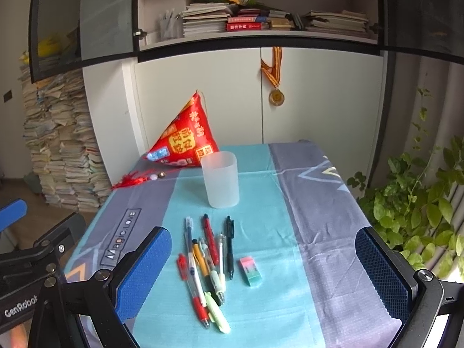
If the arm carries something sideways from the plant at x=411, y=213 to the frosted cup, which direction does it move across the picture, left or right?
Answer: left
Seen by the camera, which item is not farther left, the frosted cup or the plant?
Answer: the plant
